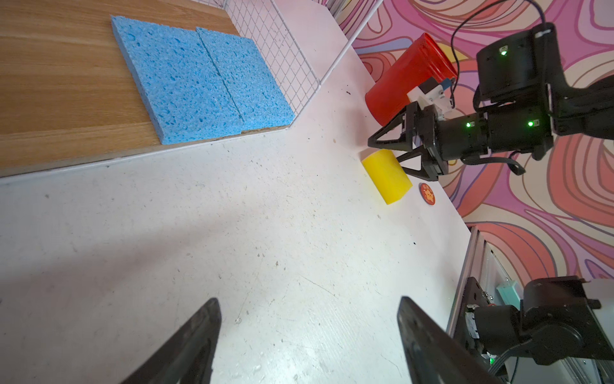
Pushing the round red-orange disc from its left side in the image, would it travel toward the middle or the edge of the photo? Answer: The edge.
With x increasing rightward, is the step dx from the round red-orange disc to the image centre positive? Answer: No.
